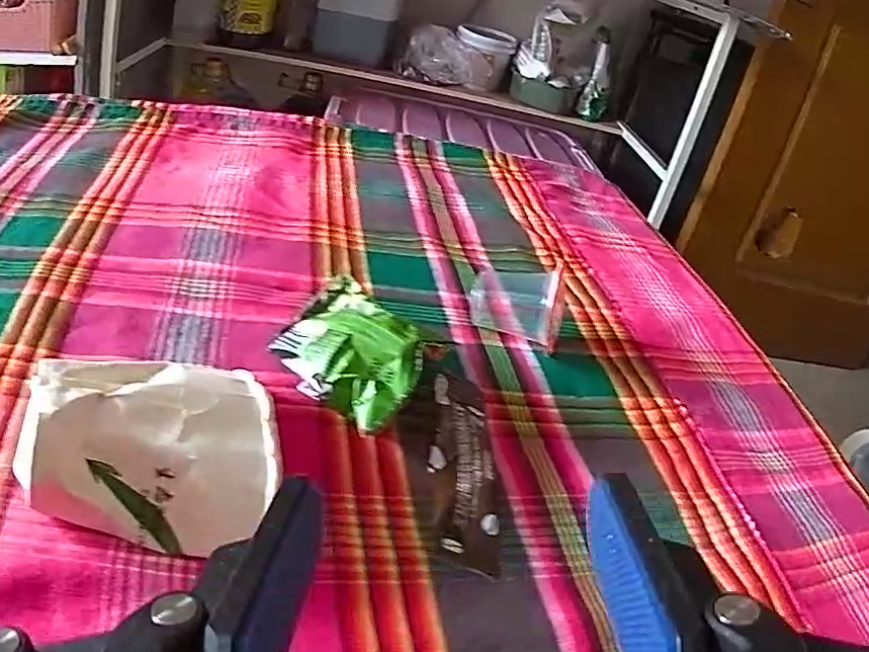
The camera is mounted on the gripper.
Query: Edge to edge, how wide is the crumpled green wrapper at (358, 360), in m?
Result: about 0.044 metres
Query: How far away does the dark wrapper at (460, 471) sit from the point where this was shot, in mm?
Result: about 222 millimetres
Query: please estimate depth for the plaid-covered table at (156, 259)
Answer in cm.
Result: about 28.6 centimetres
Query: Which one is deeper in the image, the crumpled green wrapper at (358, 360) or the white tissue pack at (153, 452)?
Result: the crumpled green wrapper
